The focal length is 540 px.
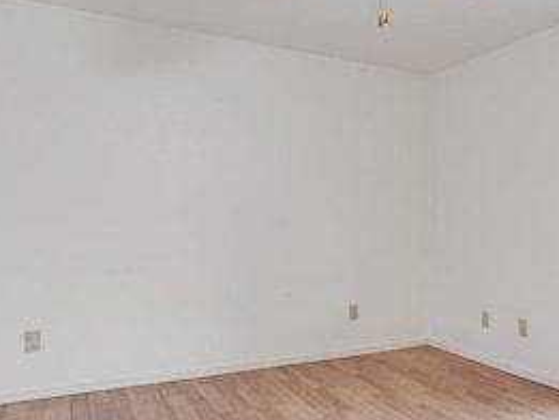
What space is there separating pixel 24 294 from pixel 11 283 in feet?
0.30

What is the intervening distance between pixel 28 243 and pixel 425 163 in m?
3.00

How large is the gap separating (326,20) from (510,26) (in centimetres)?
121

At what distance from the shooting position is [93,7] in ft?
12.0

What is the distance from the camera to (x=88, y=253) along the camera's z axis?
3.75 metres

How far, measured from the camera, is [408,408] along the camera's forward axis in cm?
300

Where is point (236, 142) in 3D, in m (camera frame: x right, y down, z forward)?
(-0.25, -0.48, 4.08)

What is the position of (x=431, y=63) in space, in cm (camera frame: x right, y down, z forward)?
(128, -120, 428)

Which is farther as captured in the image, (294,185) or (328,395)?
(294,185)

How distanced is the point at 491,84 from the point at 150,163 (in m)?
2.50

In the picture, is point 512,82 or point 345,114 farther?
point 345,114

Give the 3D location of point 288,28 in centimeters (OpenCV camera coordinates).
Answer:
(11, -121, 375)

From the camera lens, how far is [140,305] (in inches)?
151

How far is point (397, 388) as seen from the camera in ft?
11.1

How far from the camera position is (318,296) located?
4.25 meters

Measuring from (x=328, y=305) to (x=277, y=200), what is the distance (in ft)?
3.03

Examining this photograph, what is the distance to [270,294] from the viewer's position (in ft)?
13.5

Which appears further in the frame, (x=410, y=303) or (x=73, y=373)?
(x=410, y=303)

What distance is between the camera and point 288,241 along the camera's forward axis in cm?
419

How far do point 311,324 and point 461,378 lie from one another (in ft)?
4.04

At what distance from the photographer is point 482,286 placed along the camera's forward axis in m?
3.89
